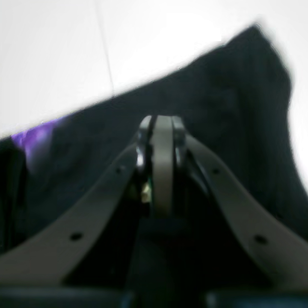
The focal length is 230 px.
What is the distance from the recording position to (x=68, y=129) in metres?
0.244

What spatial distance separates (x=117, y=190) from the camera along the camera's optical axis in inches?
3.04

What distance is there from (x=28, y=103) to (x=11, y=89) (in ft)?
0.118

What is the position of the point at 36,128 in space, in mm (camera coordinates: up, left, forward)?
(28, 126, 260)

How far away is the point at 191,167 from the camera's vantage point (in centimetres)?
8.9

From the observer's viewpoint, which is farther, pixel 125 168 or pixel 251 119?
pixel 251 119

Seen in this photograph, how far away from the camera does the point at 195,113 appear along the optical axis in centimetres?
19.5

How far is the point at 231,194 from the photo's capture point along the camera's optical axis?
72 mm

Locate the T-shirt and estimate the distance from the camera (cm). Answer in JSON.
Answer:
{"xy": [235, 86], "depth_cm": 18.6}

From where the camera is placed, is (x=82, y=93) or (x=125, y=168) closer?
(x=125, y=168)

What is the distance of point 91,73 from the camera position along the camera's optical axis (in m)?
0.241

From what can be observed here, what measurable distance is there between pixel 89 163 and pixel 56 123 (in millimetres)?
70

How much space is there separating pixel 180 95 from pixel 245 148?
0.232 feet

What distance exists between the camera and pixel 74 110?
0.802 feet

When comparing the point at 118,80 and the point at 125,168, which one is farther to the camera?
the point at 118,80

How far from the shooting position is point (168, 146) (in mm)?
96

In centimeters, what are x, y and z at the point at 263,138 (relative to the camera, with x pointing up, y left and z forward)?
(1.2, -8.4, 17.6)

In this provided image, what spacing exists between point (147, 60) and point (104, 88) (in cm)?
5.0
